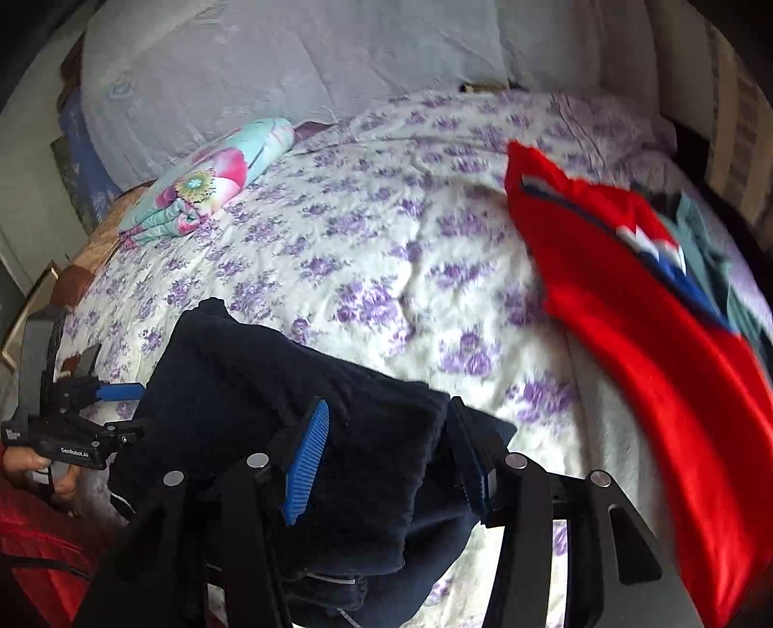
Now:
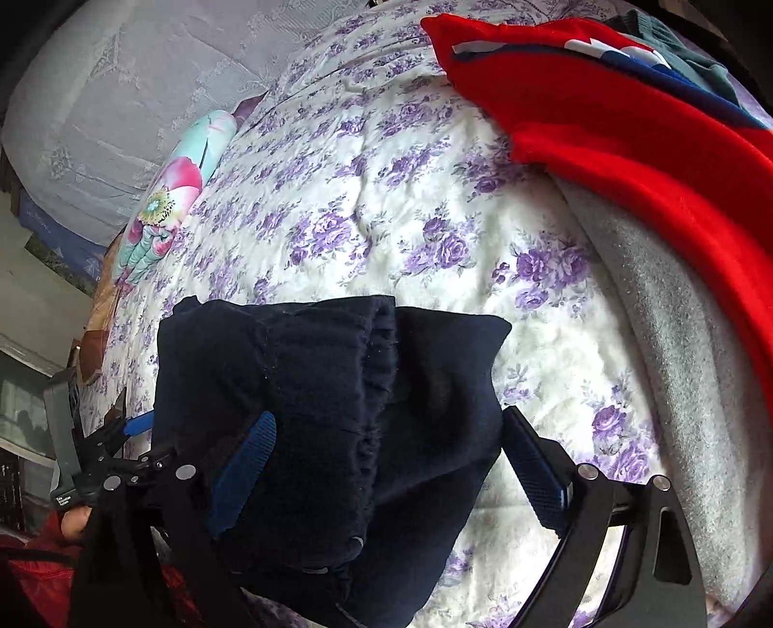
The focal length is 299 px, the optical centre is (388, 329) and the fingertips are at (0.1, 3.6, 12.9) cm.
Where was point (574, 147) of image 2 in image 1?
[591, 318]
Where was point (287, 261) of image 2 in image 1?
[333, 314]
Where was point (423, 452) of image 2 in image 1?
[443, 503]
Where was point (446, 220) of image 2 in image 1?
[480, 338]
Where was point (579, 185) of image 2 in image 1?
[584, 345]
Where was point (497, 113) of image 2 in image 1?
[540, 258]
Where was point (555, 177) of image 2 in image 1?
[569, 332]
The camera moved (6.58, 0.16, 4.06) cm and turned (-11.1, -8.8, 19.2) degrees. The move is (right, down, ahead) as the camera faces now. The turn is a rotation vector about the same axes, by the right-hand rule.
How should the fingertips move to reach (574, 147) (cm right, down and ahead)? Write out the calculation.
Match in image 1: (591, 318)
Lens distortion: large, but it mostly cancels out here
Corrected for the turn = (591, 318) rotated by (11.1, 8.8, -19.2) degrees = (650, 166)
Shift in x = 650 - 574 = 76 px
Pixels from centre = 650 - 388 = 262 px
Depth = (focal length * move right - pixels from centre * move ahead) / shift = (299 * 6.58 - 262 * 4.06) / 76 = (1967.42 - 1063.72) / 76 = 903.7 / 76 = 11.9 cm
Right of the camera ≈ 10.3 cm
Down from the camera ≈ -10.1 cm
Offset = (right, down, depth) - fingertips = (10.3, -10.1, 11.9) - (0.1, 3.6, 12.9) = (10.2, -13.7, -1.0) cm
Between the fingers? no
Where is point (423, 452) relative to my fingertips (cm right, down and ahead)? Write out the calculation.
Match in image 1: (443, 503)
Lens distortion: too large to triangulate
Depth by eye ≈ 11.2 cm
Right of the camera ≈ 1.4 cm
Down from the camera ≈ 4.9 cm
Offset = (right, down, depth) - fingertips = (1.4, 4.9, 11.2) - (0.1, 3.6, 12.9) = (1.3, 1.3, -1.7) cm
Between the fingers? yes
